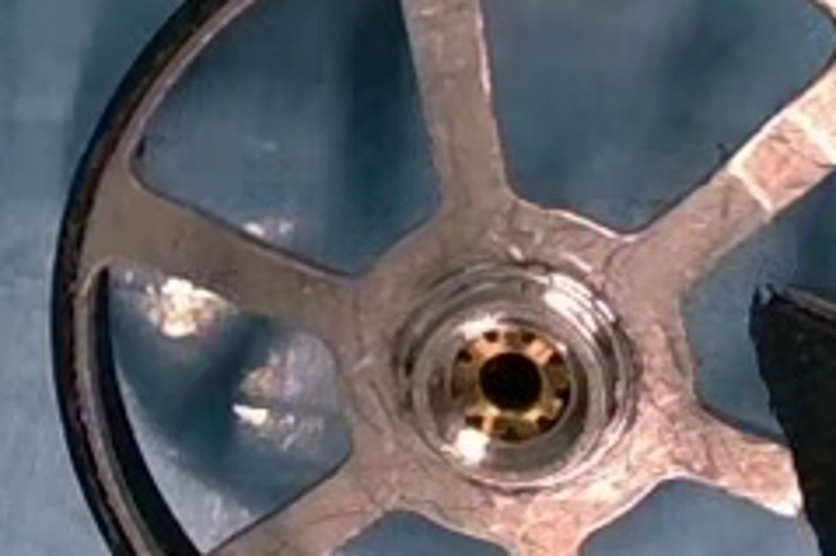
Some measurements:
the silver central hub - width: 1.7 cm
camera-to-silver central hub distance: 11.0 cm
